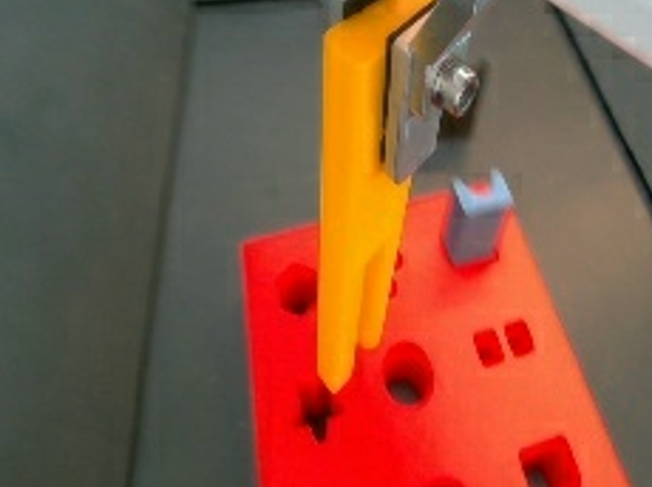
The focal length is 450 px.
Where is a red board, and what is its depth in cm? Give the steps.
Pixel: (471, 443)
Endpoints: (256, 408), (581, 381)
Size in pixels = sqrt((581 - 256)^2 + (408 - 381)^2) = 326 px
Real size ≈ 22.8 cm
Distance = focal length * real size / size in pixels = 450 * 22.8 / 326 = 31.5 cm
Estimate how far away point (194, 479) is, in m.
0.33
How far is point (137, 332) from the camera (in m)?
0.37
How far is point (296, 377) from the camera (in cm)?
31.1
